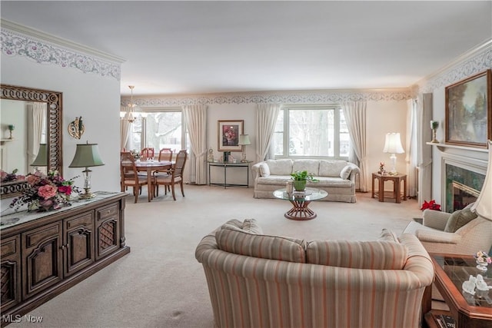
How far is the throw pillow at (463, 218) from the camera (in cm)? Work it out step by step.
Endpoints: (445, 231), (474, 212)
Actual size ≈ 31.7 cm
Size in the image = √((474 - 445)² + (231 - 212)²) = 35 px
Focal length ≈ 310 px
Depth = focal length × actual size / size in the image = 310 × 31.7 / 35 = 280.8 cm
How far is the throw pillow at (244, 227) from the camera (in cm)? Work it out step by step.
Endpoints: (221, 225), (262, 233)
Actual size ≈ 28.5 cm
Size in the image = √((262 - 221)² + (233 - 225)²) = 42 px
Depth = focal length × actual size / size in the image = 310 × 28.5 / 42 = 210.4 cm
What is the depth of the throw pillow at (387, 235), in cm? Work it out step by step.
Endpoints: (378, 238), (399, 241)
Actual size ≈ 12.5 cm
Size in the image = √((399 - 378)² + (241 - 238)²) = 21 px
Depth = focal length × actual size / size in the image = 310 × 12.5 / 21 = 184.5 cm
